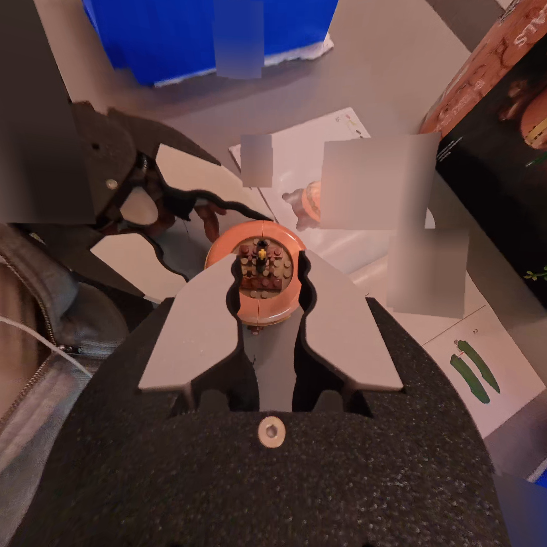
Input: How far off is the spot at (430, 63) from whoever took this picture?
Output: 345 millimetres, roughly.
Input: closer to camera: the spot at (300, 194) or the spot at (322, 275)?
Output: The nearer one is the spot at (322, 275).
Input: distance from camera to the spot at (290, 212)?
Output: Roughly 260 millimetres from the viewpoint.
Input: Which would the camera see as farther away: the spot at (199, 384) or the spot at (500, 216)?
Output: The farther one is the spot at (500, 216).
